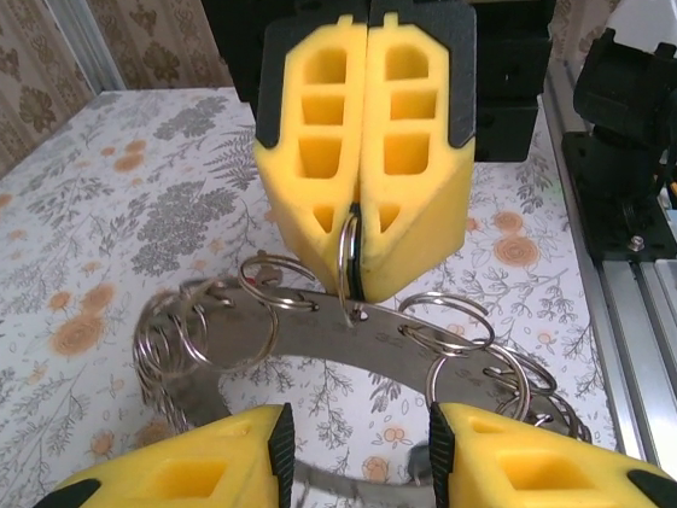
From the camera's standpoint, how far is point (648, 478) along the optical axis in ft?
0.201

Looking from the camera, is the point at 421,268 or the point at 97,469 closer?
the point at 97,469

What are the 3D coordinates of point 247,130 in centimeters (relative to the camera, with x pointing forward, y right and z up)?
(64.5, -12.3, 16.8)

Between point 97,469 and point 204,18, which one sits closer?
point 97,469

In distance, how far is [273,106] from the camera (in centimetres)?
11.2

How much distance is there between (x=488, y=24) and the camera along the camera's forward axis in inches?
5.46

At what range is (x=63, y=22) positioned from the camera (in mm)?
763

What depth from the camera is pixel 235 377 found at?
1.209 feet

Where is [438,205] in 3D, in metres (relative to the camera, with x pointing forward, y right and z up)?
(0.101, 0.022, 0.010)

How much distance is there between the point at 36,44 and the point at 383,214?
84.6 centimetres

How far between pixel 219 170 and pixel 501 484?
1.852 ft

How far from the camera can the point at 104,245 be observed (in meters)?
0.507

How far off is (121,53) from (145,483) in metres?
0.916

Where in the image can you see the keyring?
(286, 303)

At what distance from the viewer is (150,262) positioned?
478 millimetres

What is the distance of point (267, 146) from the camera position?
109mm

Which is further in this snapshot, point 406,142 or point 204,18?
point 204,18
